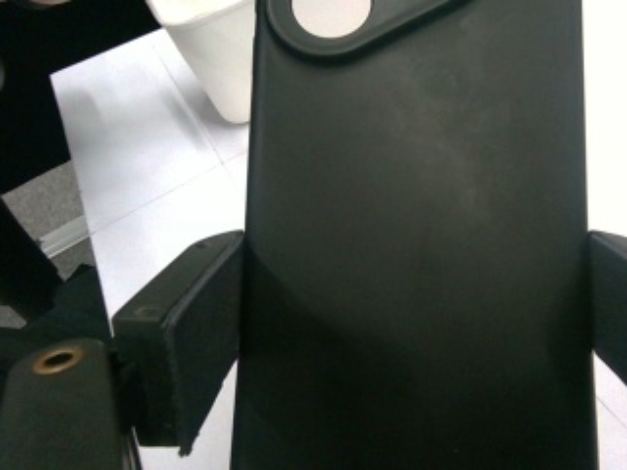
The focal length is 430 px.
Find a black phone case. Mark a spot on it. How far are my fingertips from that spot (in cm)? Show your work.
Where the fingertips would meet: pixel (407, 259), depth ≈ 11.2 cm
Black phone case: pixel (416, 359), depth ≈ 7.9 cm
Forward = object depth - fingertip depth = 7.9 - 11.2 = -3.3 cm
Right of the fingertips ≈ -0.1 cm
Down from the fingertips ≈ 1.7 cm
Distance = √(forward² + right² + down²) = √((-3.3)² + (-0.1)² + 1.7²) = 3.7 cm
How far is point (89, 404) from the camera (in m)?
0.048
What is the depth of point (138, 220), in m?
0.307
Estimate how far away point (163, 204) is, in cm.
31.3
